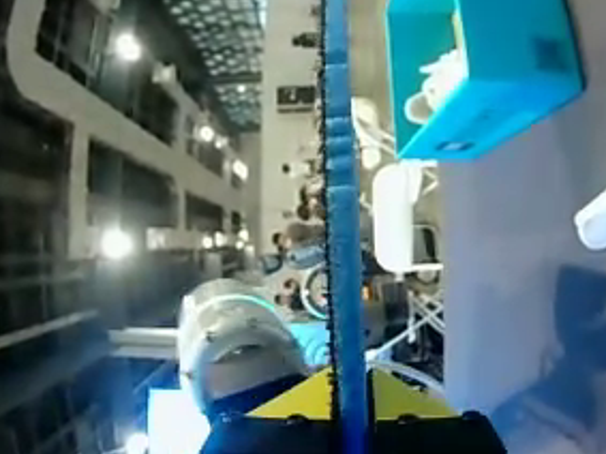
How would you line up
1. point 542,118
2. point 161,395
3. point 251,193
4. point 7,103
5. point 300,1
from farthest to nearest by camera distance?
point 251,193
point 300,1
point 7,103
point 161,395
point 542,118

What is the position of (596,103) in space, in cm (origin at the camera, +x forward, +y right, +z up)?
(37.9, 29.8, 12.5)

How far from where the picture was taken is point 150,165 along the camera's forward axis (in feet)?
25.419

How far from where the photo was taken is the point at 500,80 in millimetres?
399

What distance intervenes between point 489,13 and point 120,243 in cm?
778.5

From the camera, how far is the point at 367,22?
18.398 ft

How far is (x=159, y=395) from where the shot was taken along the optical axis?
1916 millimetres

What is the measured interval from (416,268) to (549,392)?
125.1cm

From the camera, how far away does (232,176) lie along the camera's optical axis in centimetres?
799.9

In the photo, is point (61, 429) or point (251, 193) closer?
point (61, 429)

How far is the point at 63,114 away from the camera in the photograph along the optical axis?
19.472 ft

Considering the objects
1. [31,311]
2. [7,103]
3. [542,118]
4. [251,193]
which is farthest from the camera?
[251,193]

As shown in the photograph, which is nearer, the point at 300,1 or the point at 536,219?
the point at 536,219

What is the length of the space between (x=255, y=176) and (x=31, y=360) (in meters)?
4.824

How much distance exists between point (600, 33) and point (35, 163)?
6677 millimetres

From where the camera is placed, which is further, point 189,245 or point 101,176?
point 189,245

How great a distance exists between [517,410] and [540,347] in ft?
0.431

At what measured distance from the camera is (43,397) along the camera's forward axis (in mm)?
5528

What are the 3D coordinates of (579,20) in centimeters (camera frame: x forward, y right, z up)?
(38.5, 29.6, 22.5)

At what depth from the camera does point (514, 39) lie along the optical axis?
399 millimetres

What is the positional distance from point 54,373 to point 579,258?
7.067 meters

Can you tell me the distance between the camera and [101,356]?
678.8 cm

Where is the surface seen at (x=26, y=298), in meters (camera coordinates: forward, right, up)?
(5.469, -3.928, -1.040)
